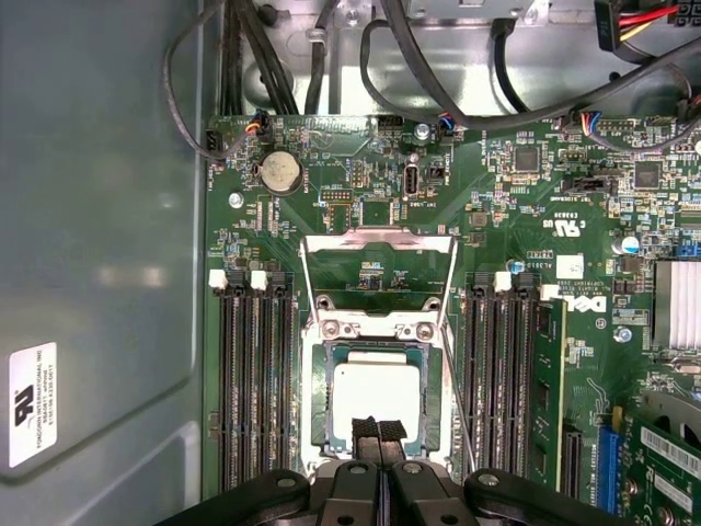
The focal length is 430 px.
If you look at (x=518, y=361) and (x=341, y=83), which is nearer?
(x=518, y=361)

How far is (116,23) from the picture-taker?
0.151 meters

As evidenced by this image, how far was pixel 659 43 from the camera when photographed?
0.219m

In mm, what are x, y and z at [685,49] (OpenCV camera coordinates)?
(146, -96, 187)

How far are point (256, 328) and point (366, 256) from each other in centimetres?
6.7

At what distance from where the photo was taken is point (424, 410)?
216mm

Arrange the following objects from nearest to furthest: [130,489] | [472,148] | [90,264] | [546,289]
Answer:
[90,264] < [130,489] < [546,289] < [472,148]

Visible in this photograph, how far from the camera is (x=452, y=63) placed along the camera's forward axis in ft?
0.749

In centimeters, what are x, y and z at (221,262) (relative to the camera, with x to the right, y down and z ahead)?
(-6.7, -0.3, 22.5)

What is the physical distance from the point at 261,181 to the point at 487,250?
0.393ft

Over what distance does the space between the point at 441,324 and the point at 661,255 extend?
4.43 inches

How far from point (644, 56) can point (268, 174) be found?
182 millimetres

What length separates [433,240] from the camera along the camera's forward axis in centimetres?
21.6

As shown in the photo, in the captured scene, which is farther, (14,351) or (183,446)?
(183,446)

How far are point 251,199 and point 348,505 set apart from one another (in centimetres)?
16.7

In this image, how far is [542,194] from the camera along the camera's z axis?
0.214 m

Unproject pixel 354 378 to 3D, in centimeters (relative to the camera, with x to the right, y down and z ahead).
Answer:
(0.2, 5.4, 21.3)

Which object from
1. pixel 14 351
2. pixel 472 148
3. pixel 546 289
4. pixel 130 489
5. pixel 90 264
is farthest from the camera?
pixel 472 148

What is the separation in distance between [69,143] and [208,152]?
0.263 ft

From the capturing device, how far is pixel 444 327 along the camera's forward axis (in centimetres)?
21.5

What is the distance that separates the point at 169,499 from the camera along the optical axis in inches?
8.03

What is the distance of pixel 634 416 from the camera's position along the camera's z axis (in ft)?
0.624

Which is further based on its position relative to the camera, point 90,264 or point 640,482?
point 640,482
